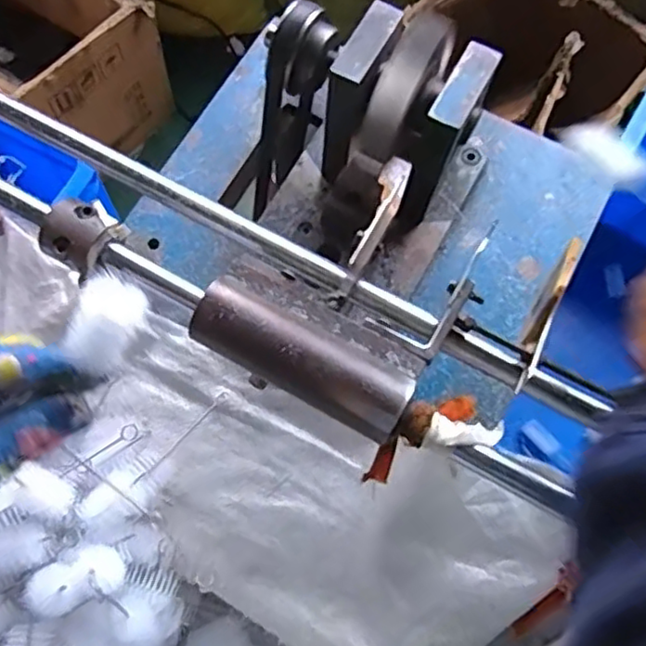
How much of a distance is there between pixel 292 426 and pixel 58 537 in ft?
0.530

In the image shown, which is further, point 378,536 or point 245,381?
point 245,381

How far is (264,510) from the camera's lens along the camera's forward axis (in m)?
0.423

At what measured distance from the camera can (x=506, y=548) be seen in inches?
15.47

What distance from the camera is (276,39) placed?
40.9cm

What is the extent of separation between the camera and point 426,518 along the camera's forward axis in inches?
15.61

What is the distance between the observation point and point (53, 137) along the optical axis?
1.312 ft

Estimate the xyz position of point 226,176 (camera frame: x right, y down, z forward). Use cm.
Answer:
(-7.6, -11.4, 50.6)

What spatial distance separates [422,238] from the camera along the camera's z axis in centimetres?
47.6

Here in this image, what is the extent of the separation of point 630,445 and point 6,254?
1.328ft

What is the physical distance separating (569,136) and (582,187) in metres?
0.163

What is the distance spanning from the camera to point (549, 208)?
509 millimetres

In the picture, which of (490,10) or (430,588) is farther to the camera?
(490,10)

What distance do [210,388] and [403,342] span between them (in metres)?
0.154

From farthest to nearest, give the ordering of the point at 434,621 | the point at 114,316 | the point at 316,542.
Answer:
1. the point at 316,542
2. the point at 434,621
3. the point at 114,316

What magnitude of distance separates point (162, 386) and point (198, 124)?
216 mm

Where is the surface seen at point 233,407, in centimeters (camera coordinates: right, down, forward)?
(-6.2, 5.8, 44.3)

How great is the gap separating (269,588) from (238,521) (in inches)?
1.78

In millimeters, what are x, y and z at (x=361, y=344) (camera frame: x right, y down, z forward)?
(20, 12, 355)

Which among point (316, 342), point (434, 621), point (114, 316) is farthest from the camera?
point (434, 621)

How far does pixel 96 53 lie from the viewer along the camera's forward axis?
940 mm

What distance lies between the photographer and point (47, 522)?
0.361m
